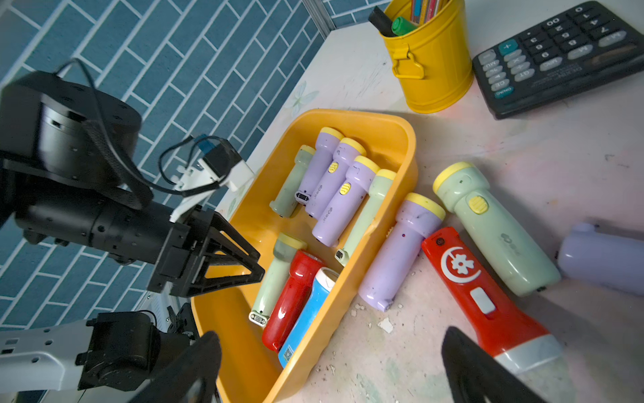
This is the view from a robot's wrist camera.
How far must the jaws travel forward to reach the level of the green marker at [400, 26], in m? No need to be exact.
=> Something like 0.24 meters.
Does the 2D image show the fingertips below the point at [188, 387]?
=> No.
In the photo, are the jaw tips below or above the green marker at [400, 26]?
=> The jaw tips appear below the green marker at [400, 26] in the photo.
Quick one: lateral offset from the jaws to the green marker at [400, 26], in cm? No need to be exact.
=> It comes to 8 centimeters to the right.
